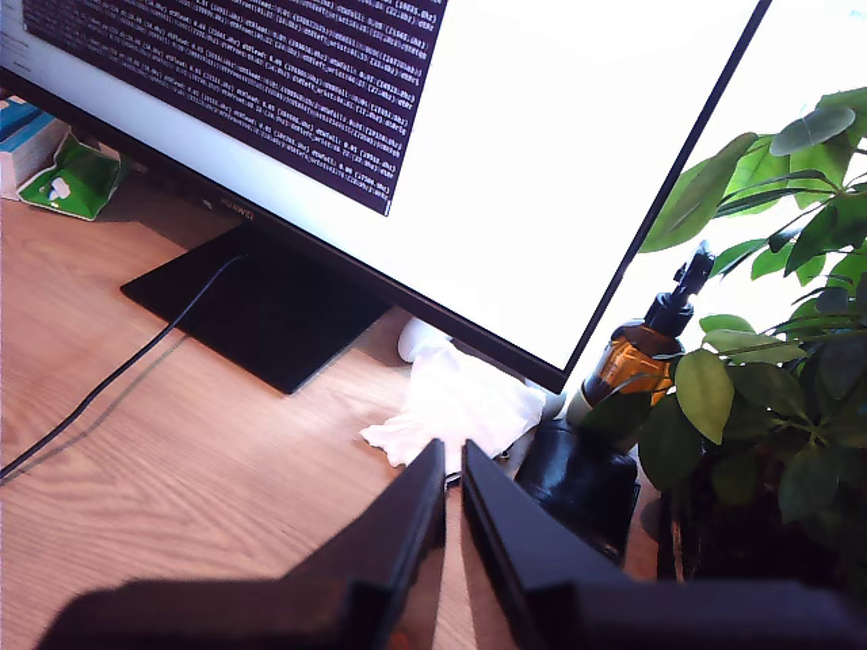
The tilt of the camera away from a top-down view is 53 deg.
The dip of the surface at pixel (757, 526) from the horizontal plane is 85 deg.
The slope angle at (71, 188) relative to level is 18 deg.
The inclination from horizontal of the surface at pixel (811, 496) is 64 deg.
